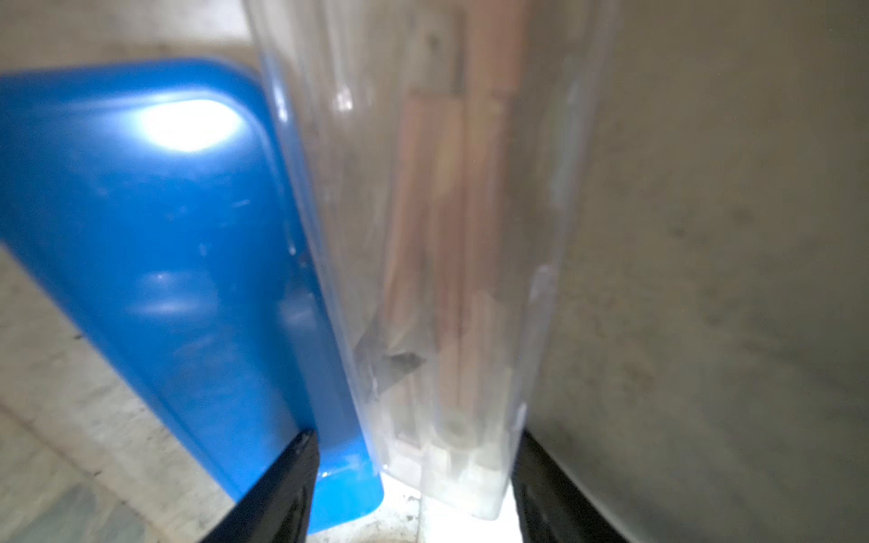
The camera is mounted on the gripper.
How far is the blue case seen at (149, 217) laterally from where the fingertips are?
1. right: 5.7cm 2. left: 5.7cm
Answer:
2
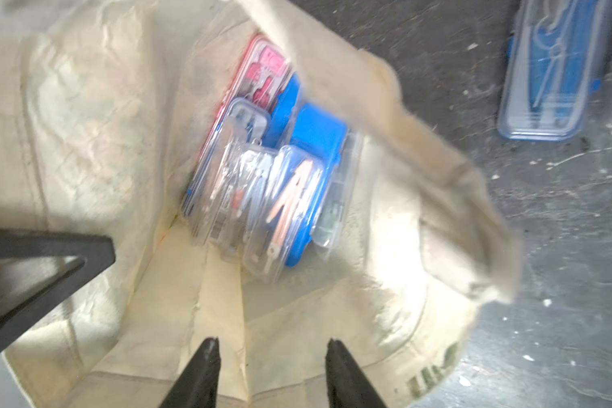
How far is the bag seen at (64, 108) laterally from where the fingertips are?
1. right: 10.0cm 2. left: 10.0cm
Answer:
2
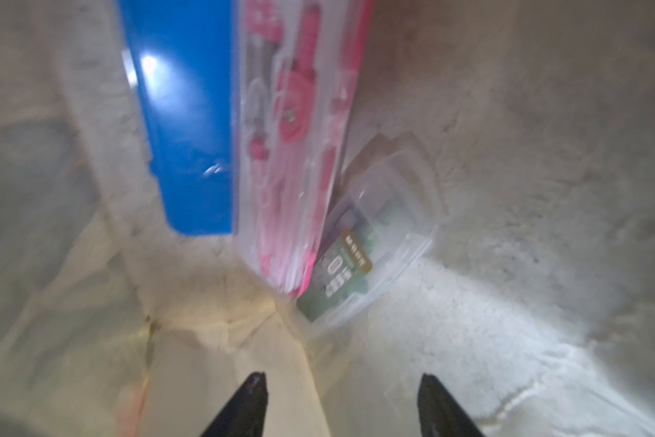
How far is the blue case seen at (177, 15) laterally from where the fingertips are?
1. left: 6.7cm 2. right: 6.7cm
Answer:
1
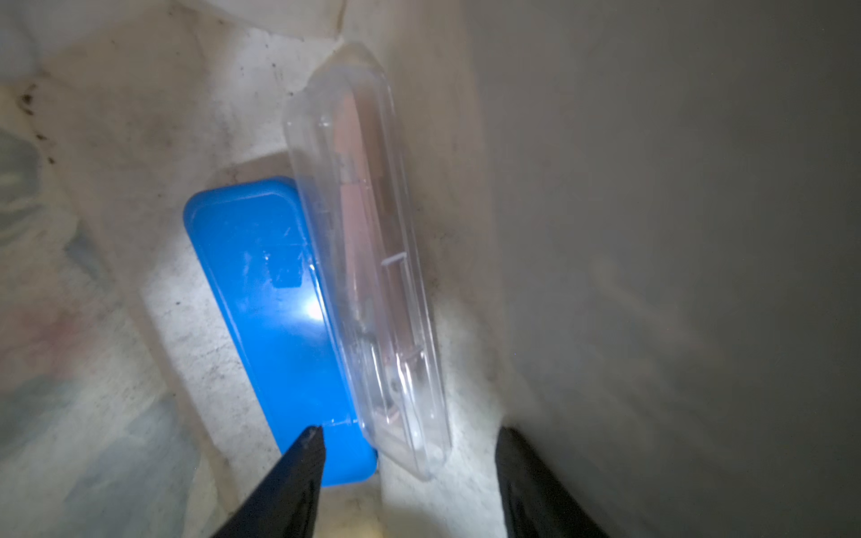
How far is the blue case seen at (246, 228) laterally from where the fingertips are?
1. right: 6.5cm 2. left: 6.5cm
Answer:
2
